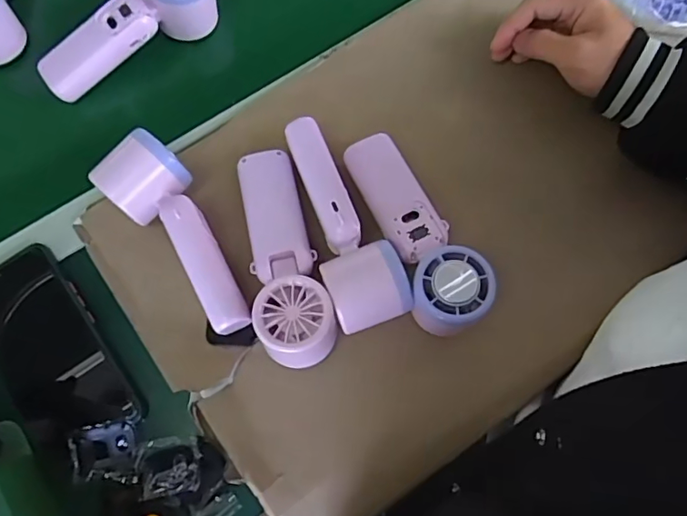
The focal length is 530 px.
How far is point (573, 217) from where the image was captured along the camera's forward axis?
44.5 centimetres

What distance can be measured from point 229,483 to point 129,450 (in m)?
0.077

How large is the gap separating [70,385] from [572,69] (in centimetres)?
61.1

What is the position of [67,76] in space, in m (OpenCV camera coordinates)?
(-0.234, -0.154, 0.452)

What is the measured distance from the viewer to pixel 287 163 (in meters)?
0.422

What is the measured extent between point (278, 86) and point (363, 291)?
0.204 metres

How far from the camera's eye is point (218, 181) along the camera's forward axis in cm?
43.4

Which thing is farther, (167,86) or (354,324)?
(167,86)

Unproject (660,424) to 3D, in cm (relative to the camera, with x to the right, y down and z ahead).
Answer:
(13.4, 7.1, 22.6)

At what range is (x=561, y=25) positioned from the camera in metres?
0.420

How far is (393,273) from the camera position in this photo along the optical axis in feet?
1.226

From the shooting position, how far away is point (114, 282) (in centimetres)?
42.6

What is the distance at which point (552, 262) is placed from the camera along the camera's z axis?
1.438 feet

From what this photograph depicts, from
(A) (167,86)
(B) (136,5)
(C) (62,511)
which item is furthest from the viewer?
(A) (167,86)

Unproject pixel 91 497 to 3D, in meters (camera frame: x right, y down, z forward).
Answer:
(-0.185, 0.175, 0.389)

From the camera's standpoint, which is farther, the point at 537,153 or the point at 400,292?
the point at 537,153

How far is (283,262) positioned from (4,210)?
40.6 cm

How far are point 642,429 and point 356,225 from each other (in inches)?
8.89

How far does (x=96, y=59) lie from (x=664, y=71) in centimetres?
45.4

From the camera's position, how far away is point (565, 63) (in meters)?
0.403

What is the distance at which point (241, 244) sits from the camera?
0.414m

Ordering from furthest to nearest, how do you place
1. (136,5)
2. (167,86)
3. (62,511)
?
(167,86) → (136,5) → (62,511)
